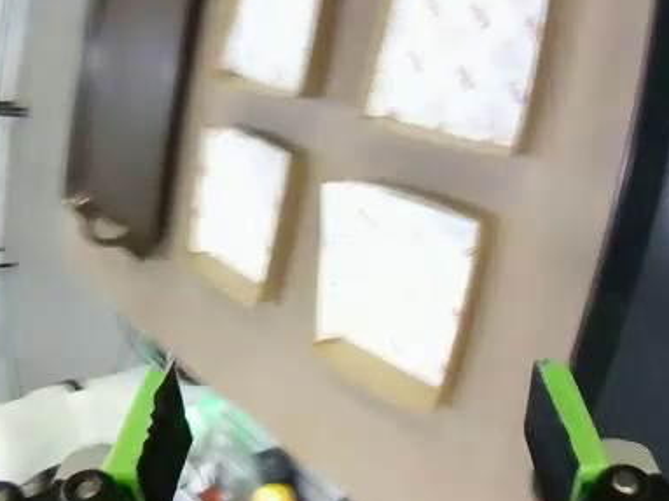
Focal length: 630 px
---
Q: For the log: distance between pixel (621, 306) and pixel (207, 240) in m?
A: 0.405 metres
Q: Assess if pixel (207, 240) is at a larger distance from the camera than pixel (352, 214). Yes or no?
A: yes
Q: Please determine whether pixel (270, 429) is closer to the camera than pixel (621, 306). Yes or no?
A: no
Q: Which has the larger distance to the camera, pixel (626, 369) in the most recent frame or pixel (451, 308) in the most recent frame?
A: pixel (451, 308) in the most recent frame
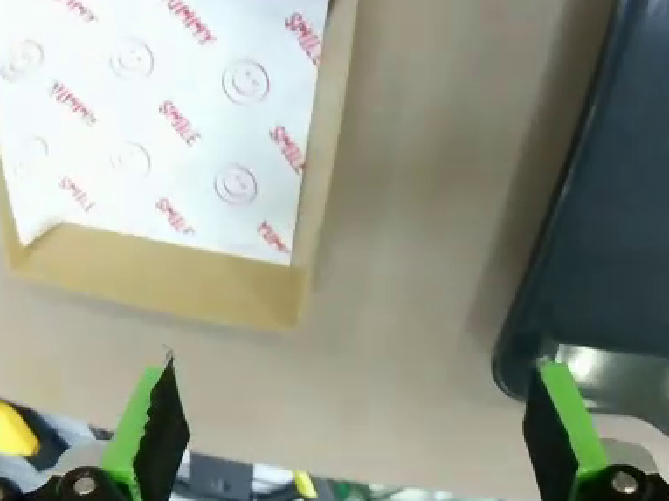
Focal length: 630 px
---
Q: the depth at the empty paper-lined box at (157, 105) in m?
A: 0.237 metres
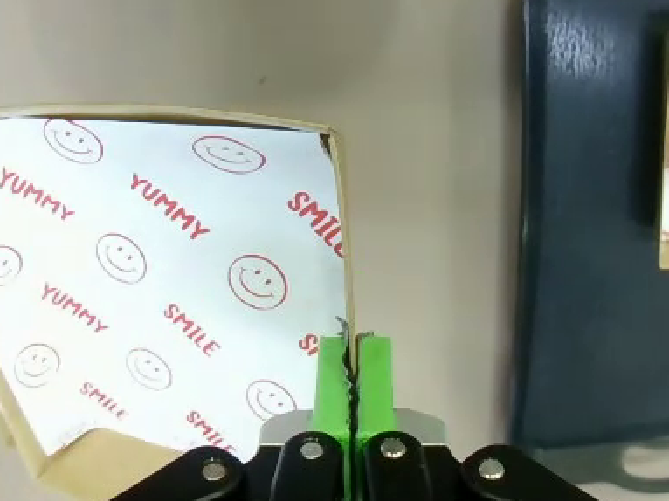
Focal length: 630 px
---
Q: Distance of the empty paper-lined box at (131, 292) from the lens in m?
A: 0.167 metres
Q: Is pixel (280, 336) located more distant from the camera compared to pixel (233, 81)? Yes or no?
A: no
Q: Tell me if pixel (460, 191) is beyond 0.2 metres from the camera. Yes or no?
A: yes
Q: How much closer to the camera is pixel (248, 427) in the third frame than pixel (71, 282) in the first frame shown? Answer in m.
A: 2.885 metres
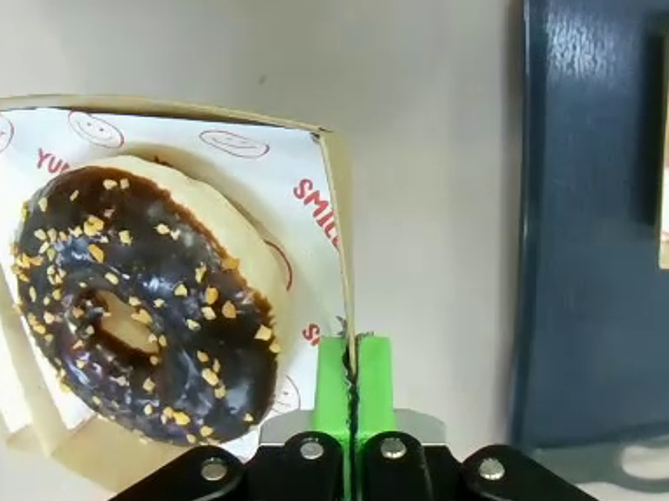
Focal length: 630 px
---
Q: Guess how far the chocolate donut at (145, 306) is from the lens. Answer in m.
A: 0.148 metres
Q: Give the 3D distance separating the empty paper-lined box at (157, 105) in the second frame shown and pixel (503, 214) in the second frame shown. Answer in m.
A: 0.145 metres
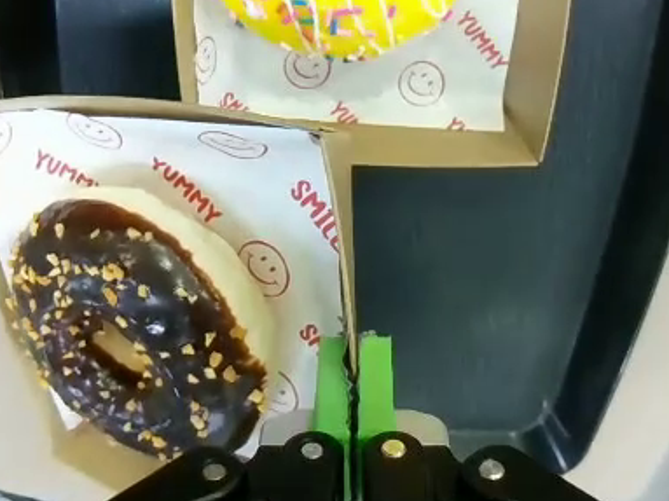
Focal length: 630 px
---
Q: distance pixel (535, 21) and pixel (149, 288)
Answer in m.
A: 0.163 metres
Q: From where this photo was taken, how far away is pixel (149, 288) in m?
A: 0.143 metres
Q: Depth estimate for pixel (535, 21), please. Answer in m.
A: 0.212 metres
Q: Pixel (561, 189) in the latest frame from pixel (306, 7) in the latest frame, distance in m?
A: 0.143 metres
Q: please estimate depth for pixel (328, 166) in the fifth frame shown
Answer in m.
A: 0.135 metres
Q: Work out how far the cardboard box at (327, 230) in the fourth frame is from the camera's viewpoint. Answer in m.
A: 0.143 metres
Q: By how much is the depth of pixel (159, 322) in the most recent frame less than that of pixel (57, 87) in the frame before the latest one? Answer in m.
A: 0.223 metres
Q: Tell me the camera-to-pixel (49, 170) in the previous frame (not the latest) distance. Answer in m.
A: 0.153 metres
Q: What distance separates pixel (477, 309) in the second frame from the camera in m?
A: 0.279 metres
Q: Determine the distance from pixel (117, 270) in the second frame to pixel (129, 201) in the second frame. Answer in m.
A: 0.030 metres
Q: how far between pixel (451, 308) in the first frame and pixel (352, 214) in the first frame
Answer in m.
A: 0.101 metres
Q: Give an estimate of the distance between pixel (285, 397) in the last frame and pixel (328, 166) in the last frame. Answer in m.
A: 0.068 metres
